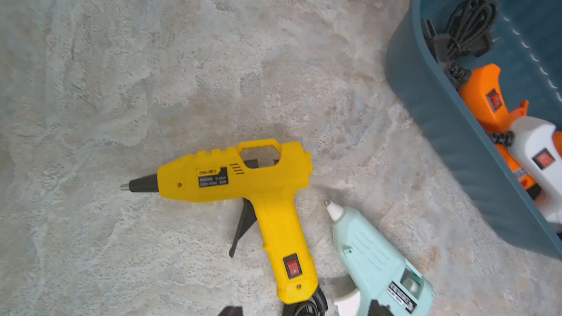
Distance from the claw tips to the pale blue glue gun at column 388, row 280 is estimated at 11.6 cm.
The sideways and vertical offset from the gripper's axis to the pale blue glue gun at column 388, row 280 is 6.1 cm right and 6.6 cm down.
